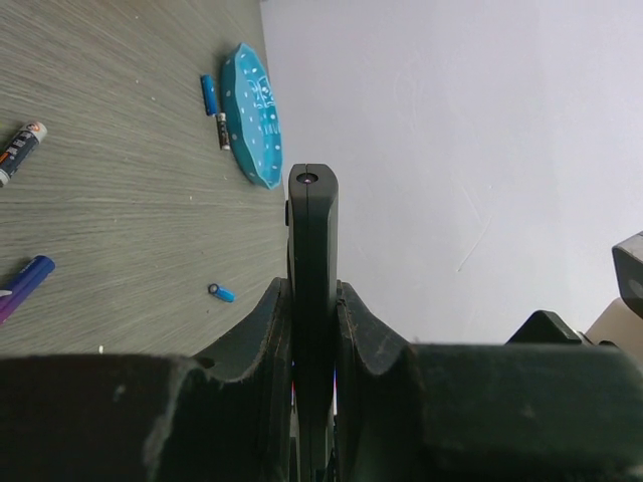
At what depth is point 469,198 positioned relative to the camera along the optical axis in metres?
0.729

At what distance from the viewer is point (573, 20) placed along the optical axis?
0.693 metres

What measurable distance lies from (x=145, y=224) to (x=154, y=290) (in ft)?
0.163

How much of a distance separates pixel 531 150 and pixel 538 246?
17.6 cm

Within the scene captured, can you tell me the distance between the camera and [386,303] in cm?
75.4

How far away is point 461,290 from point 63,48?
68.6 centimetres

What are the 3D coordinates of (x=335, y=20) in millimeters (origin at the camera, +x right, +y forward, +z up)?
(24, 744, 423)

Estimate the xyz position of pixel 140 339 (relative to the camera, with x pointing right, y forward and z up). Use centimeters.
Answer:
(-12.5, 27.0, -6.7)

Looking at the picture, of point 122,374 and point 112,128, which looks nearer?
point 122,374

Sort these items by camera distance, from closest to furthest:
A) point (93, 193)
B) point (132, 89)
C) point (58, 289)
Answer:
point (58, 289)
point (93, 193)
point (132, 89)

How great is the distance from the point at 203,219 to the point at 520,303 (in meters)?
0.607

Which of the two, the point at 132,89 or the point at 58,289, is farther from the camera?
the point at 132,89

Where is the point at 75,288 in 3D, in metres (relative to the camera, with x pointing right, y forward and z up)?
(-0.138, 0.219, -0.026)

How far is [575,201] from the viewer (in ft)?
2.316

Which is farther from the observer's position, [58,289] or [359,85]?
[359,85]

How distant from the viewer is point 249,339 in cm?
8.7

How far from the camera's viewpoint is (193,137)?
38.8cm

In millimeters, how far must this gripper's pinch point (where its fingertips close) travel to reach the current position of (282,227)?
553

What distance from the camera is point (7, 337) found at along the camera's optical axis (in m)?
0.177

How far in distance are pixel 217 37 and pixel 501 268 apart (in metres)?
0.604

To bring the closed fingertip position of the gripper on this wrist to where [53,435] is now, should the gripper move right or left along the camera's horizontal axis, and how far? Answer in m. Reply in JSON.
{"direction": "left", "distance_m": 0.017}

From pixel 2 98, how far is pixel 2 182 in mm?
47

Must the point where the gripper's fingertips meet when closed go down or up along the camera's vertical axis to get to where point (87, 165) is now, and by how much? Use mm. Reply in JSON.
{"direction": "up", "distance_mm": 66}

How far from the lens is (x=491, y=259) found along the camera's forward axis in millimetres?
730

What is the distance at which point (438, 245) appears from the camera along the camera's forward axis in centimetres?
73.9

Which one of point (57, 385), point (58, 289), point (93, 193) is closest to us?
point (57, 385)

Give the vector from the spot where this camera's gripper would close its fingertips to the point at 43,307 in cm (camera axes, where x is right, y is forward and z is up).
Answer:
(-13.8, 4.8, -1.5)
